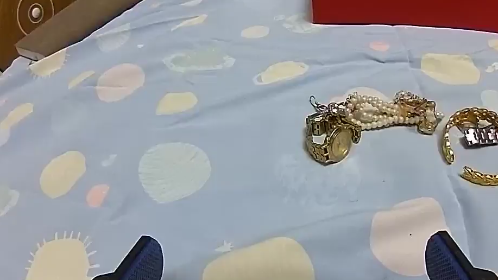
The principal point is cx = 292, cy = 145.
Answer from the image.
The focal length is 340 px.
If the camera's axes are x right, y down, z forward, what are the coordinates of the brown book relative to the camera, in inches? (-11.8, -8.8, 16.8)
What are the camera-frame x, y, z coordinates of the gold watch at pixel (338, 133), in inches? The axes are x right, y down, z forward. (1.0, -0.3, 7.9)
